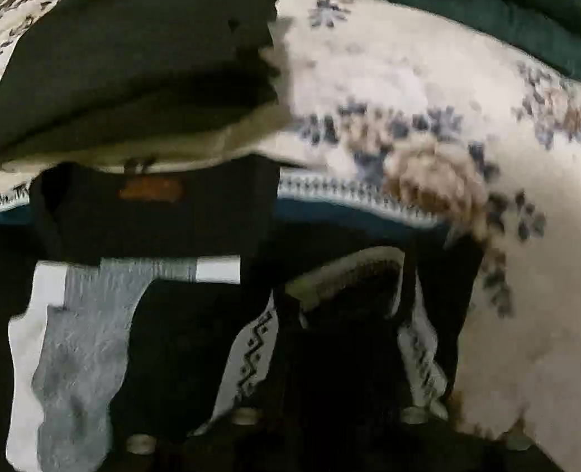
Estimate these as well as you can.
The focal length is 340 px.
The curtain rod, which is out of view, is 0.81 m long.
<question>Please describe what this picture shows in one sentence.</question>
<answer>A dark garment with grey and white panels and patterned trim lies on a pale fabric with a floral print, with dark gripper parts blurred at the bottom edge.</answer>
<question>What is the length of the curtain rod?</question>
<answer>The curtain rod is 0.81 m long.</answer>
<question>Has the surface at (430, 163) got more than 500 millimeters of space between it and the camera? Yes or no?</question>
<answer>no</answer>
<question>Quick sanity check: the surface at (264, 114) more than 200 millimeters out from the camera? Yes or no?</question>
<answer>yes</answer>
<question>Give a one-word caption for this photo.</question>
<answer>Clothing</answer>
